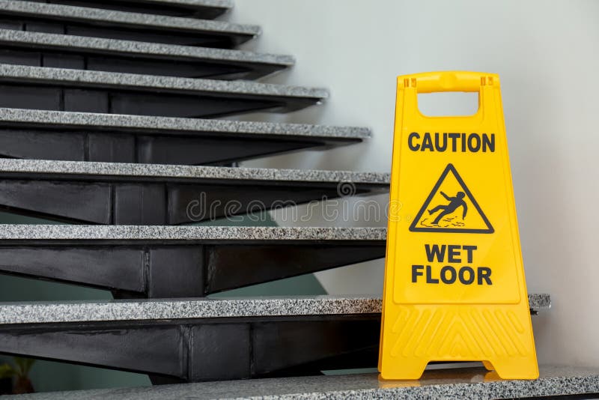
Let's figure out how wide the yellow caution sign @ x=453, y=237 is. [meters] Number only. 0.26
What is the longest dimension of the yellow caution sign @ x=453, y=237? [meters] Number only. 0.57
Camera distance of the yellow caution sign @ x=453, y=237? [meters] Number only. 2.09
